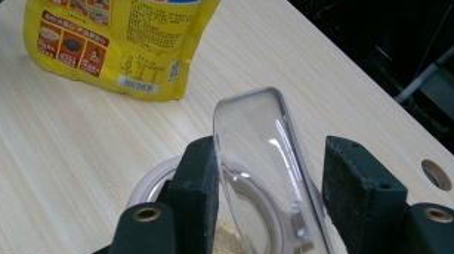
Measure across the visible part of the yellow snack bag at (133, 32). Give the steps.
Actual size ≈ 14.5 cm
Opposite edges: (24, 32), (201, 32)
Size in pixels = 201 - 24 = 177 px
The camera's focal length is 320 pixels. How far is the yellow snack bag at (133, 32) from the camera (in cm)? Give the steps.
Distance = focal length × actual size / size in pixels = 320 × 14.5 / 177 = 26.2 cm
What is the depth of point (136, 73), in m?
0.268
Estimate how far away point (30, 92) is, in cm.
25.3
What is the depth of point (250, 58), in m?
0.415
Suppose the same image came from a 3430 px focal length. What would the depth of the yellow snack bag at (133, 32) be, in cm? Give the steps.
Distance = focal length × actual size / size in pixels = 3430 × 14.5 / 177 = 281.0 cm
